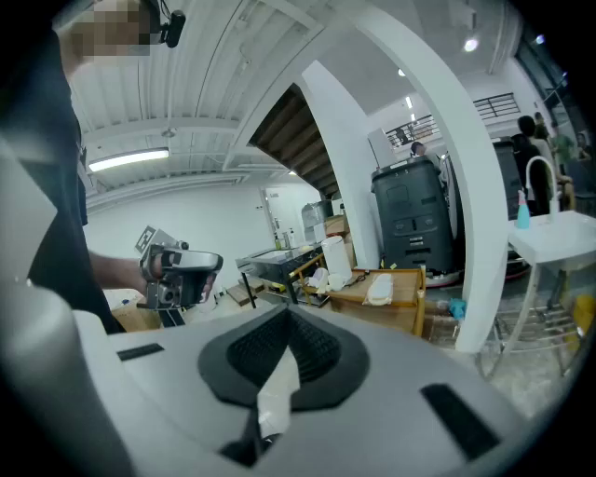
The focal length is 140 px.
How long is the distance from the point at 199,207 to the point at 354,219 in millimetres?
3211

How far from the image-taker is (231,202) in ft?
10.86

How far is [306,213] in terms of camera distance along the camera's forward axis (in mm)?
2598

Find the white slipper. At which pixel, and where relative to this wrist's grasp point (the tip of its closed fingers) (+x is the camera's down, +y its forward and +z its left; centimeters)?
(379, 289), offset (16.9, 43.2, -39.0)

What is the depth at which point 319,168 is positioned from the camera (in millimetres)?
2733

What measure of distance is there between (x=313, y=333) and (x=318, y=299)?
1066 mm

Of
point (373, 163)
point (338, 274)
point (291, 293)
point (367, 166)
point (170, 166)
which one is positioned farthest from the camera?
point (170, 166)

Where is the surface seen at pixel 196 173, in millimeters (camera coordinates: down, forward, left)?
(-1530, 2782, 2256)

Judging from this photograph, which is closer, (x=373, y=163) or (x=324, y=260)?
(x=324, y=260)

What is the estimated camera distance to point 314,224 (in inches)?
98.29

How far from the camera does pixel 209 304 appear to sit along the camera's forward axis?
7.488 feet

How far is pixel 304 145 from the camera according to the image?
2.20m

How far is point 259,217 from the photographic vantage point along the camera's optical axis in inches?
145.22

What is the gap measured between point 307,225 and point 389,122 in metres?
4.20

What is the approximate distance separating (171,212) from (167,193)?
48.2cm

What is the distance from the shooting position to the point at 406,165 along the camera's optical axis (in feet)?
2.59

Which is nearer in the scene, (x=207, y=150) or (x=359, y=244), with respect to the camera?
(x=359, y=244)

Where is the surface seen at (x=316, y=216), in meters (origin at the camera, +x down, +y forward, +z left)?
(-0.386, 2.438, -0.428)
